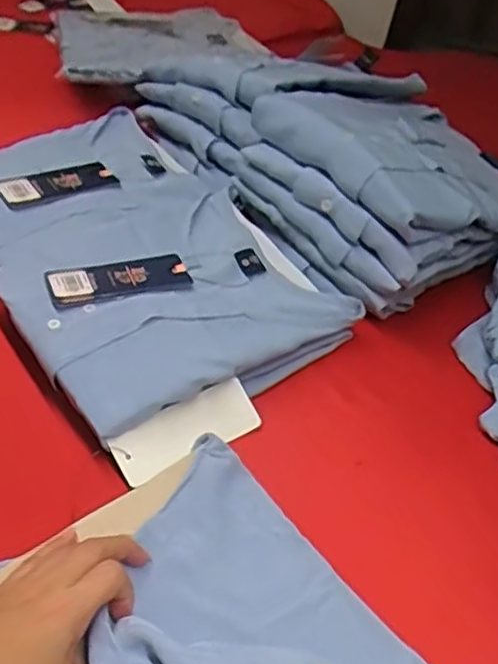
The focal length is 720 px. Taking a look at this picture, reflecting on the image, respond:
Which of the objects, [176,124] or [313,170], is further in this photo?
[176,124]

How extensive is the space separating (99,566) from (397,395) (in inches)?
11.80

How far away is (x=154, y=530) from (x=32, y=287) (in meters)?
0.238

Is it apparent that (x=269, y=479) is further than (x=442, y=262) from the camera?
No

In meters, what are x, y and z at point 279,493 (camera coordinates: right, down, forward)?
(0.023, 0.123, 0.543)

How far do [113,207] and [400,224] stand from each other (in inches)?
11.41

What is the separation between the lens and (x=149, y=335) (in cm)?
58.0

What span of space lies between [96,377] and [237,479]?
13.4 cm

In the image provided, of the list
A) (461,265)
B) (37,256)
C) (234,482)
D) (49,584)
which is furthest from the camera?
(461,265)

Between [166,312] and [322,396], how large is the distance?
14.7cm

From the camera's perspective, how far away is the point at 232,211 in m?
0.724

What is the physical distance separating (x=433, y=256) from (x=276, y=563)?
12.22 inches

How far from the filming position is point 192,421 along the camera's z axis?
548mm

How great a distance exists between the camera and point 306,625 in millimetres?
448

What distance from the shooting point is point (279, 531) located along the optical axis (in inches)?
19.63

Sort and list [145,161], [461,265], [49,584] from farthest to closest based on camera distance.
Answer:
[145,161]
[461,265]
[49,584]

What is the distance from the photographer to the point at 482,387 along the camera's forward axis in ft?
2.088

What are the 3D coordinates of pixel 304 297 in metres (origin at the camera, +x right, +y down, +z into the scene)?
(0.049, -0.030, 0.655)

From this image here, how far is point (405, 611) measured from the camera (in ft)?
1.688

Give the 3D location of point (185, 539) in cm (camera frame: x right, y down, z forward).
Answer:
(-4.4, 14.3, 48.6)

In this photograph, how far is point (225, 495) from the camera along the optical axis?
1.685 feet

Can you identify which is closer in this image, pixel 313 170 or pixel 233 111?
pixel 313 170

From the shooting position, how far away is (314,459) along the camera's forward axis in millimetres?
559
